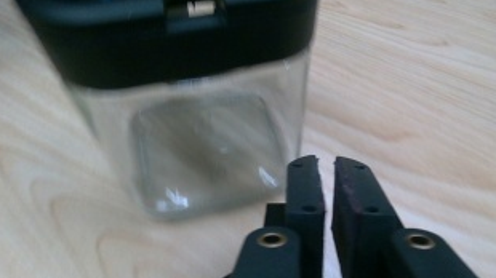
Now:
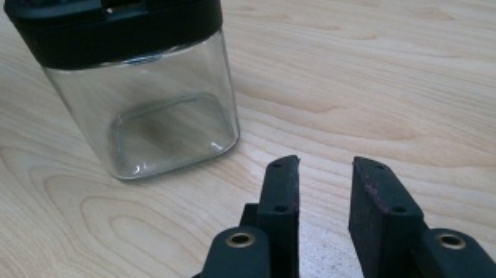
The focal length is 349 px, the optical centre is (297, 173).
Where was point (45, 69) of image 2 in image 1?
[69, 85]
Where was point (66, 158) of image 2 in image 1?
[78, 172]
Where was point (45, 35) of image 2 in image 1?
[73, 42]
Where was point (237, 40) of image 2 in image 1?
hidden
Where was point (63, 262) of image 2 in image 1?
out of view
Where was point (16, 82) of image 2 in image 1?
[17, 56]
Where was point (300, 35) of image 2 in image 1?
[358, 32]
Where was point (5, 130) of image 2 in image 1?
[2, 122]
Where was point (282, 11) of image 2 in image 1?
out of view
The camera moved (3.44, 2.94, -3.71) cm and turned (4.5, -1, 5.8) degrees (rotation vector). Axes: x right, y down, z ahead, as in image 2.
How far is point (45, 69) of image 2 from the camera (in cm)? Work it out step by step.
In image 1: (69, 85)
Lens distortion: small
Corrected for the turn = (69, 85) rotated by (-4.5, 1, -5.8) degrees = (75, 137)
Shift in y = 137 - 69 = 68 px
Pixels from centre = 137 - 173 = -36 px
Depth = (focal length * move down - pixels from centre * move ahead) / shift = (349 * 2.94 - (-36) * (-3.71)) / 68 = (1026.06 - 133.56) / 68 = 892.5 / 68 = 13.1 cm
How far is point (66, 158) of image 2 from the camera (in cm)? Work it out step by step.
In image 1: (78, 172)
Lens distortion: small
Corrected for the turn = (78, 172) rotated by (-4.5, 1, -5.8) degrees = (88, 221)
Shift in y = 221 - 158 = 63 px
Pixels from centre = 221 - 173 = 48 px
Depth = (focal length * move down - pixels from centre * move ahead) / shift = (349 * 2.94 - 48 * (-3.71)) / 63 = (1026.06 - (-178.08)) / 63 = 1204.14 / 63 = 19.1 cm
